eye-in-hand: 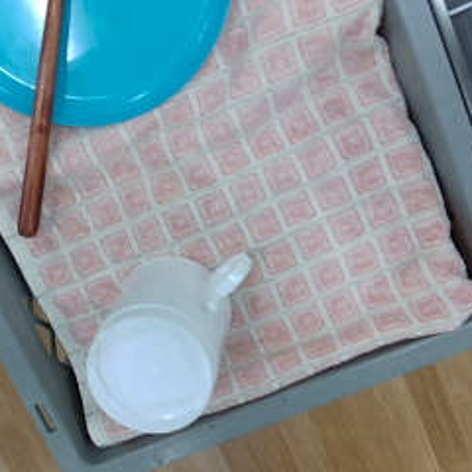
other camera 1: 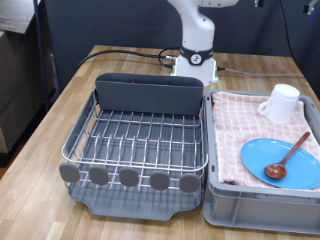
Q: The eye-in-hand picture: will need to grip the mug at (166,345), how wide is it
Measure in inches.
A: 2.4
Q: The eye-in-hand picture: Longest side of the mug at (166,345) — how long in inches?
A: 4.1
